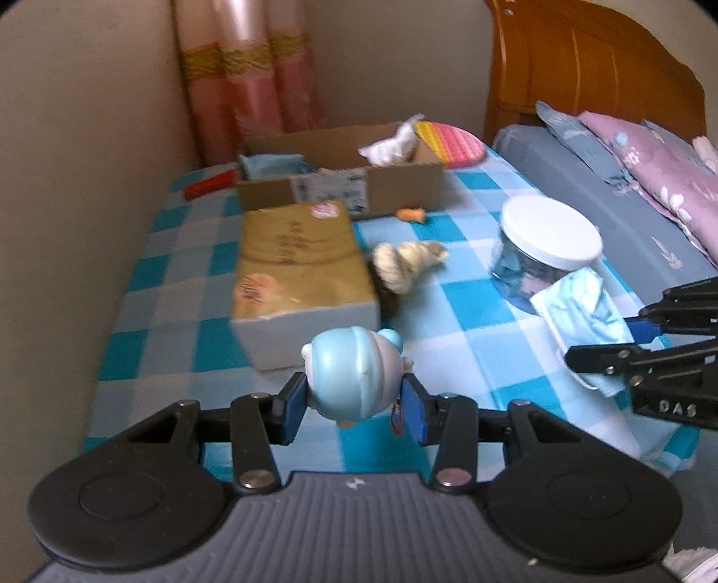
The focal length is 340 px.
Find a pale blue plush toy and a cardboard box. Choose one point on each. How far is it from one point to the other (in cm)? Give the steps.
Pale blue plush toy: pixel (355, 367), depth: about 13.5 cm
Cardboard box: pixel (303, 274), depth: about 22.6 cm
Offset in the image plane: about 5.8 cm
Depth offset = 22.6 - 13.5 = 9.1 cm
Distance = sqrt(offset in the image plane^2 + depth offset^2) = sqrt(5.8^2 + 9.1^2) = 10.8 cm
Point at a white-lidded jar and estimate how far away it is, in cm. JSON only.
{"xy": [547, 239], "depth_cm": 23.4}
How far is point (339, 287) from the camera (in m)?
0.218
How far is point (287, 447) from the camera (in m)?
0.204
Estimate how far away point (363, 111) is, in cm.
109.1
